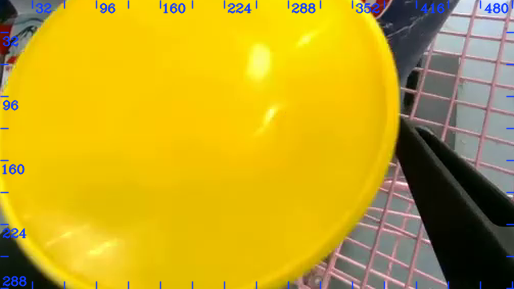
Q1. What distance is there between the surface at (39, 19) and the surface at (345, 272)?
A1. 0.773 m

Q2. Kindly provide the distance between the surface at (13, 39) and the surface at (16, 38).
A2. 0.005 m

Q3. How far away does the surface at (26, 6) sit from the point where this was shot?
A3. 0.581 m

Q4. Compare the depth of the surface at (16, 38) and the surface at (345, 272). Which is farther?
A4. the surface at (345, 272)

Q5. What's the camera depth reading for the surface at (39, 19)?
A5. 0.562 m

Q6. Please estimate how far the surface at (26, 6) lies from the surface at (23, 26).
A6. 0.044 m

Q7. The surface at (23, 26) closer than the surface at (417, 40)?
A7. no

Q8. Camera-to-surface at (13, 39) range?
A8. 0.567 m

